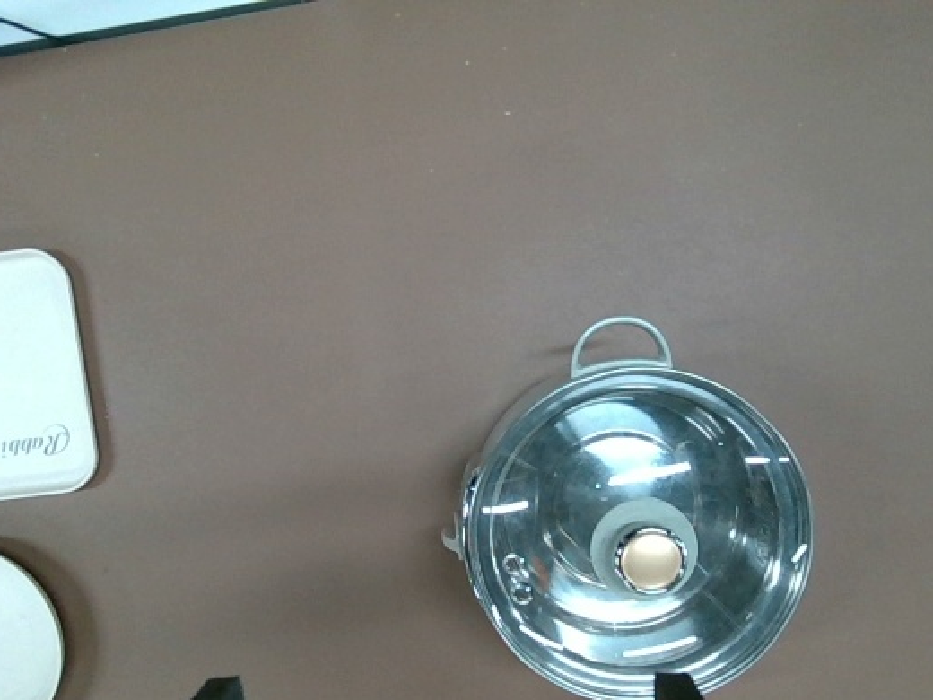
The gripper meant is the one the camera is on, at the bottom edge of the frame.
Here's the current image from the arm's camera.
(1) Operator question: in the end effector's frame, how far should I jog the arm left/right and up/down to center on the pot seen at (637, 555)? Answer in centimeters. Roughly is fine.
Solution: right: 10; down: 5
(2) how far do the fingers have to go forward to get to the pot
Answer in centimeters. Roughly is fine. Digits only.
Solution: 27
